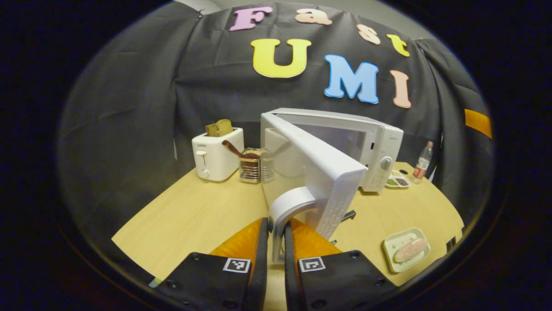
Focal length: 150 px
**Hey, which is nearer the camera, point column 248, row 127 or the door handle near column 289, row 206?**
I'd say the door handle near column 289, row 206.

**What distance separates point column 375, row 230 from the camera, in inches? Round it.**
I'd say 11 in.

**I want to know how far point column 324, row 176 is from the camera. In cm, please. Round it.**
10 cm, roughly.

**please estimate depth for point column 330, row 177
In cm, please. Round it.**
I'd say 10 cm.

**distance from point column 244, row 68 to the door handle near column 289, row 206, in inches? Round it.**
They're about 33 in apart.

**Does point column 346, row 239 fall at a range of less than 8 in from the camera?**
no

